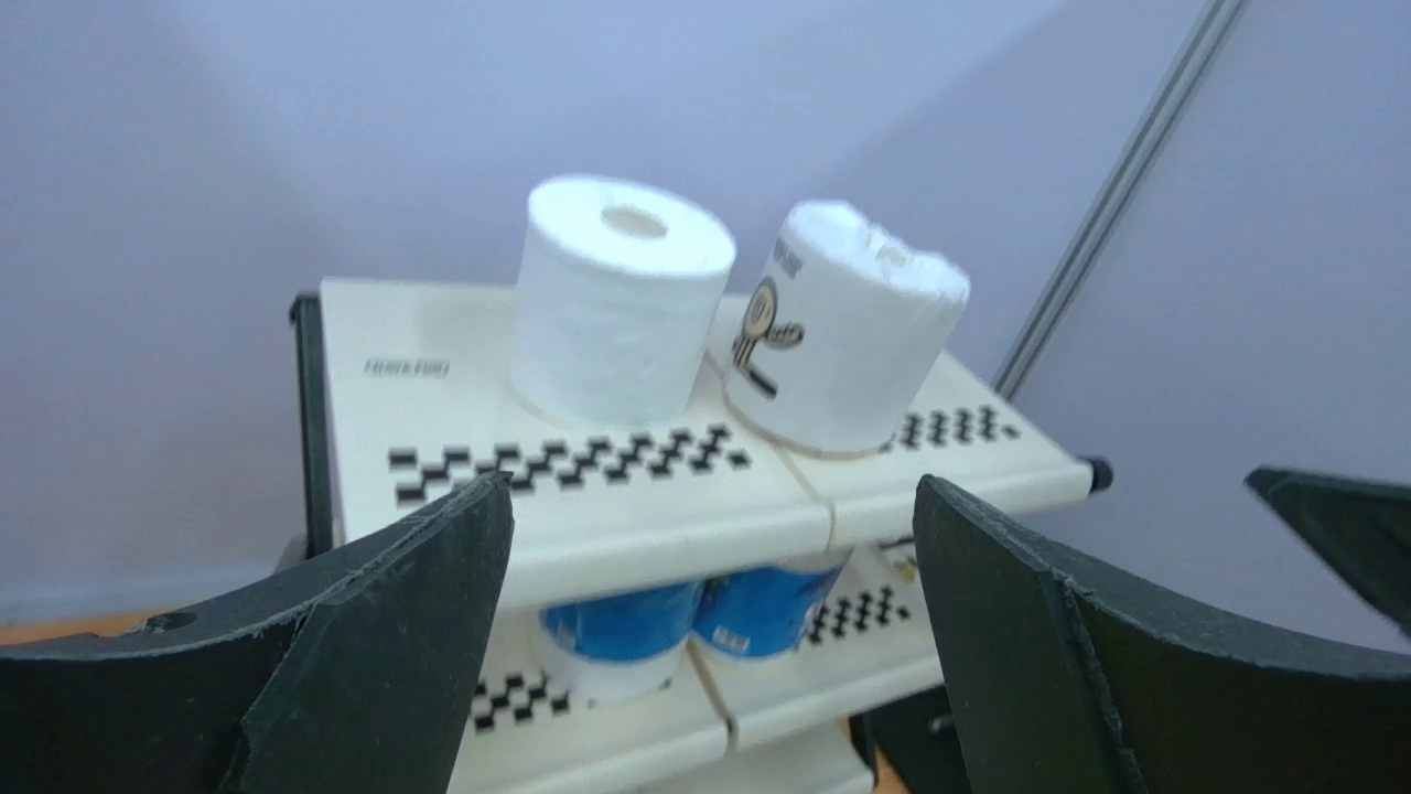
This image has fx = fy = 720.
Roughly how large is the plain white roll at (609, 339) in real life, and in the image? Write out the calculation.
True span ≈ 13.5 cm
Edges: (594, 424), (639, 186)
Span in the image = √((639 - 594)² + (424 - 186)²) = 242 px
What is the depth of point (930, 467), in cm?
44.4
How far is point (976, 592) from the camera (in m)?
0.114
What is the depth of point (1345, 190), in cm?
69.5
